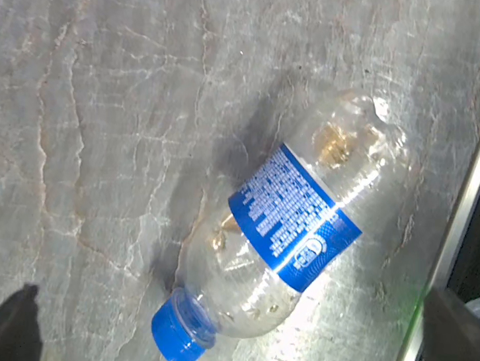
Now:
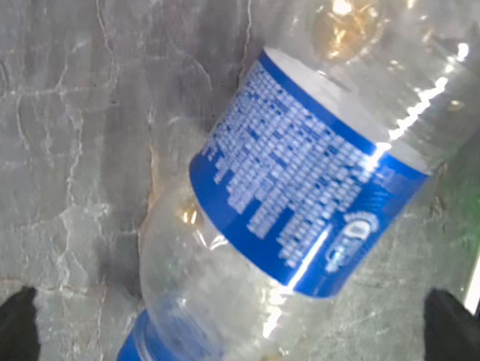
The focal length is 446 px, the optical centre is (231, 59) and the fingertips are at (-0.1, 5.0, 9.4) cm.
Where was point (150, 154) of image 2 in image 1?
[202, 194]
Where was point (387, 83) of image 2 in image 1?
[346, 176]
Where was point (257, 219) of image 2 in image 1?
[262, 225]
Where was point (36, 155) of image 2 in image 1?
[138, 175]
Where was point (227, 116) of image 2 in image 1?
[255, 173]
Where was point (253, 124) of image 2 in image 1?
[269, 176]
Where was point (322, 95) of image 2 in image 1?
[309, 169]
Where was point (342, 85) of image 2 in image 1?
[320, 167]
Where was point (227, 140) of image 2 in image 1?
[253, 183]
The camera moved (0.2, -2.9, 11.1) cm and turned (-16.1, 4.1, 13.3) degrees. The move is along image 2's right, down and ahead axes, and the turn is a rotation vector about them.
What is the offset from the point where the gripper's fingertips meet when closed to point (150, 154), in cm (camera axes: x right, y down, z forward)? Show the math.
Same point in image 1: (202, 194)
Lens distortion: small, but non-square pixels can throw off triangulation
Depth by eye ≈ 16.1 cm
Right of the camera ≈ -2.9 cm
Down from the camera ≈ 3.2 cm
Offset = (right, down, depth) − fingertips = (-2.9, 3.2, 16.1) − (-0.1, 5.0, 9.4) = (-2.8, -1.8, 6.7) cm
Between the fingers? no
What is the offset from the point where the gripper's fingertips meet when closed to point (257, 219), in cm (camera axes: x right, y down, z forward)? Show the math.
Same point in image 1: (262, 225)
Lens distortion: small
Without the rotation = (262, 225) rotated by (16.1, -4.1, -13.3) degrees = (250, 86)
Shift in y = 86 − 219 = -133 px
Pixels from centre = 86 − 59 = 27 px
Depth = (focal length × move down − pixels from centre × move ahead) / shift = (446 × (-2.9) − 27 × 11.1) / (-133) = (-1293.4 − 299.7) / (-133) = -1593.1 / (-133) = 12.0 cm
Right of the camera ≈ 0.7 cm
Down from the camera ≈ 4.0 cm
Offset = (right, down, depth) − fingertips = (0.7, 4.0, 12.0) − (-0.1, 5.0, 9.4) = (0.8, -1.0, 2.6) cm
Between the fingers? no
